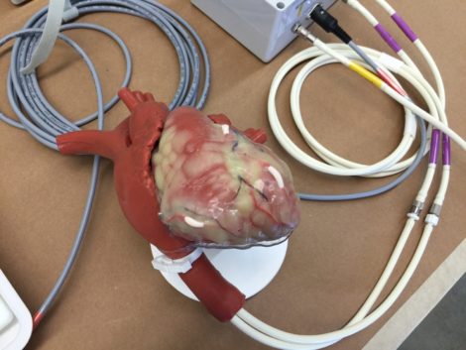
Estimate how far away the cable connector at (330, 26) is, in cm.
41.6
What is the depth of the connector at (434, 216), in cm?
35.4
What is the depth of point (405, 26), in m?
0.43
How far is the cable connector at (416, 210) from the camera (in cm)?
35.4
